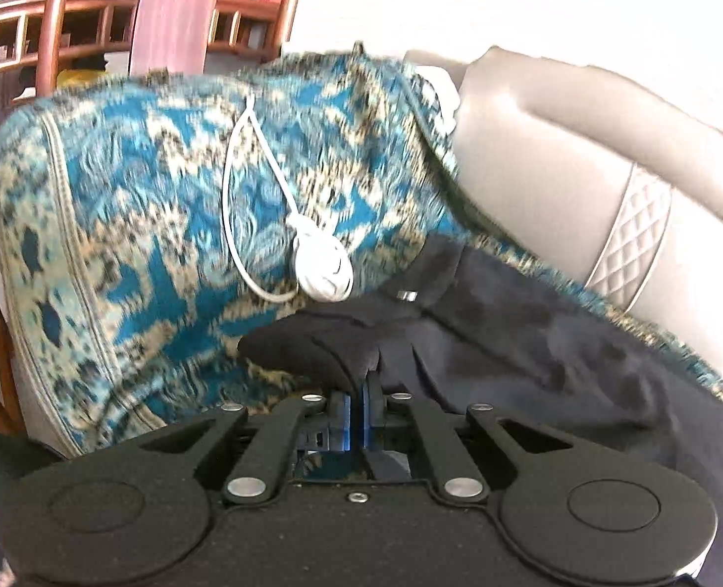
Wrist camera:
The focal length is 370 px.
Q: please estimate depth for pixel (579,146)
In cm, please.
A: 48.4 cm
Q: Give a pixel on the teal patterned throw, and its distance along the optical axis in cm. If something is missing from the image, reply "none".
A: (151,235), 22.6 cm
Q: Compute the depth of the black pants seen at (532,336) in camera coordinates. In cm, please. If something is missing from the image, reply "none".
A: 30.8 cm
